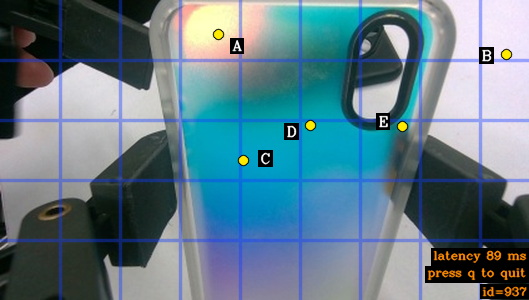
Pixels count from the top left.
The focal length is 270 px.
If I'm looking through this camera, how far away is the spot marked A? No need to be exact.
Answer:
Approximately 7 centimeters.
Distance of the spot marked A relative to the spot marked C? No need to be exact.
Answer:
Just about 3 centimeters.
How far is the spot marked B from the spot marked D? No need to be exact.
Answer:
24 centimeters
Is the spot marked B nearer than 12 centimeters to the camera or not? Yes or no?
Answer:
no
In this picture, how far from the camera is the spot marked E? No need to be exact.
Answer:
It's about 7 centimeters away.
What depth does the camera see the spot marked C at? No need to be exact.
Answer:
Approximately 8 centimeters.
